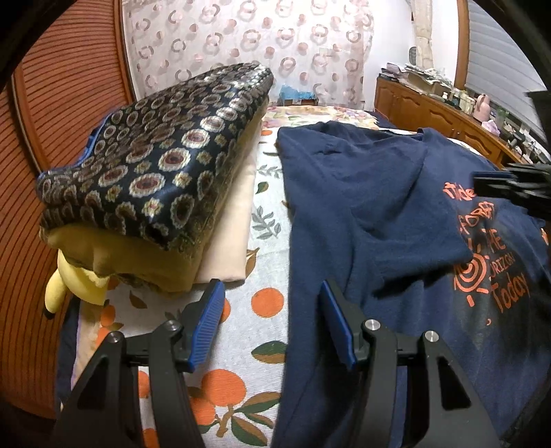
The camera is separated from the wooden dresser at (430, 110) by 111 cm.
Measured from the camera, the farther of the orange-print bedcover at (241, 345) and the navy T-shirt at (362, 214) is the navy T-shirt.
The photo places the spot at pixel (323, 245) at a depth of 14 cm.
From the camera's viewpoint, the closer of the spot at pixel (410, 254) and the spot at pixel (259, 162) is the spot at pixel (410, 254).
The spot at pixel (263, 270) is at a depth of 15 cm.
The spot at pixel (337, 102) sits 179 cm from the camera.
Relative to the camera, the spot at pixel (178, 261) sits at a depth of 10 cm.
